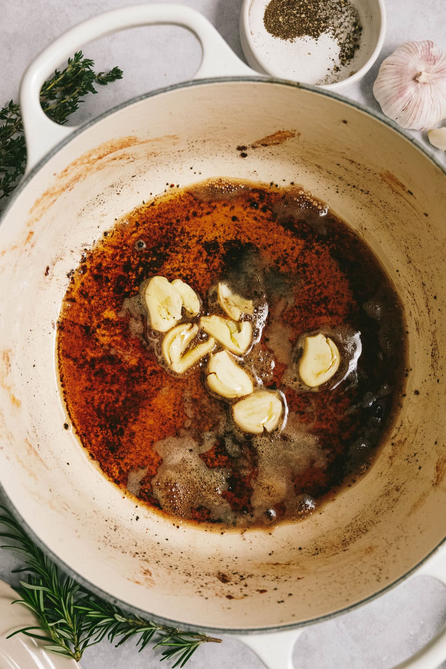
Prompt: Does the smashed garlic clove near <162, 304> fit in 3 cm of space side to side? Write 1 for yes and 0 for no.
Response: 1

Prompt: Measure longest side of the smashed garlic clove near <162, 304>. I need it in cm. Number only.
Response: 3.0

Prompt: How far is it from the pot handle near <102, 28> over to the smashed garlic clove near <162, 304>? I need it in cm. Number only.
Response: 13.5

